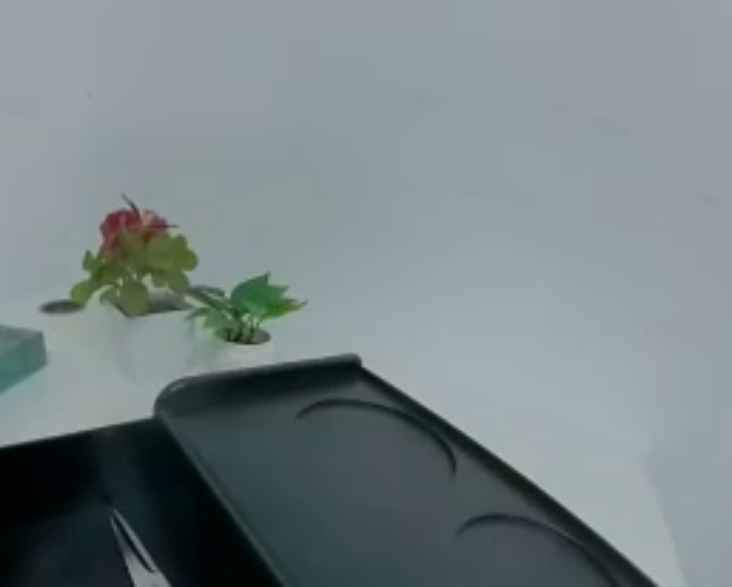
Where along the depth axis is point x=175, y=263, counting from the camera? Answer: The z-distance from the camera to point x=175, y=263 is 335 millimetres.
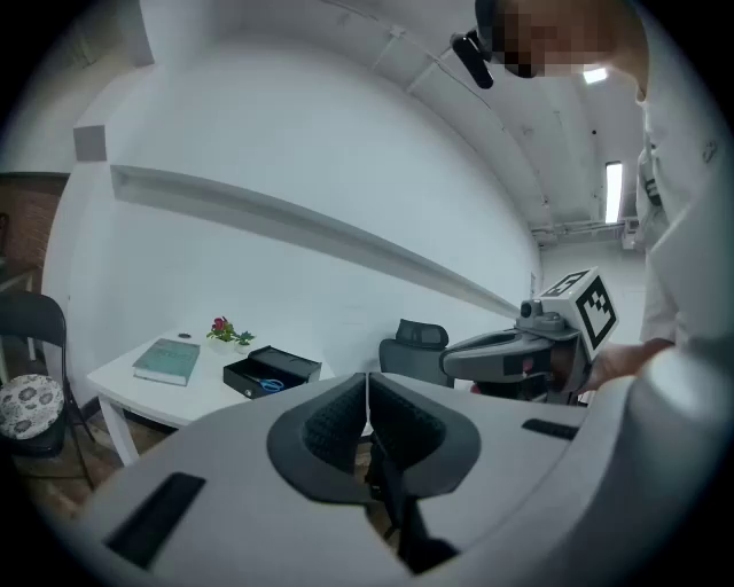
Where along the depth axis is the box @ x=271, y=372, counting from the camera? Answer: The z-distance from the camera to the box @ x=271, y=372 is 513 millimetres.
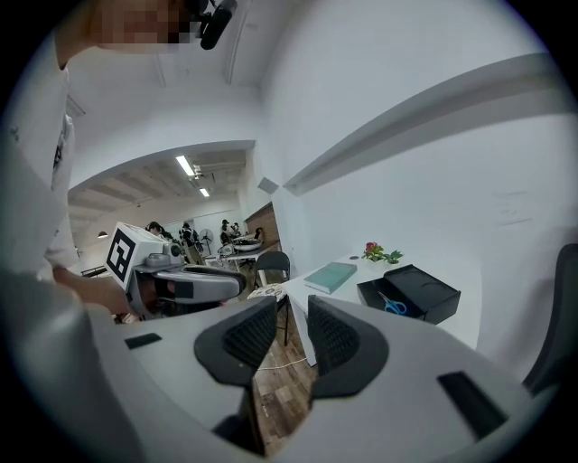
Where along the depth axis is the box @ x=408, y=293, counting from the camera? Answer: The z-distance from the camera to the box @ x=408, y=293 is 311 millimetres.
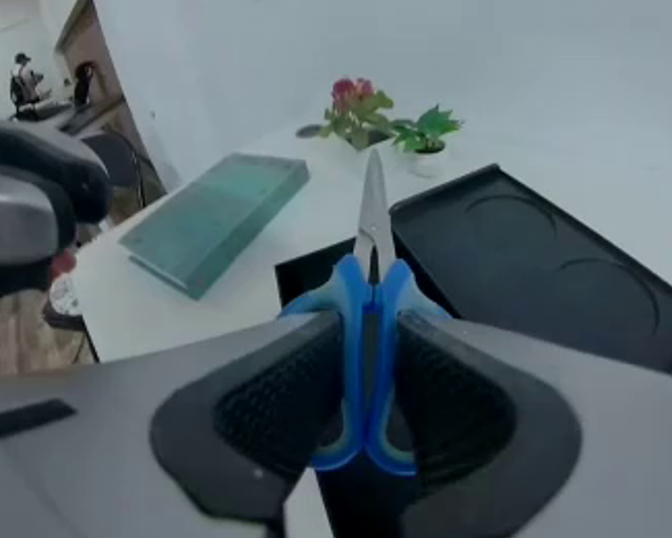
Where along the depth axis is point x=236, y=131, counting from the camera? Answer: The z-distance from the camera to point x=236, y=131 is 1024 millimetres.
